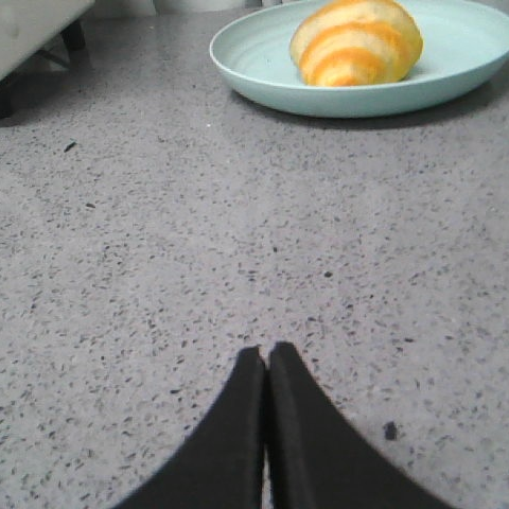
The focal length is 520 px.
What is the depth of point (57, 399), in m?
0.169
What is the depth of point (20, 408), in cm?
16.8
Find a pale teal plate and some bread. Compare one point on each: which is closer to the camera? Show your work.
Pale teal plate: pixel (456, 59), depth ~ 36.2 cm
Bread: pixel (355, 44), depth ~ 30.7 cm
Depths: 30.7 < 36.2
Answer: bread
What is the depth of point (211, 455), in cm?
7.3
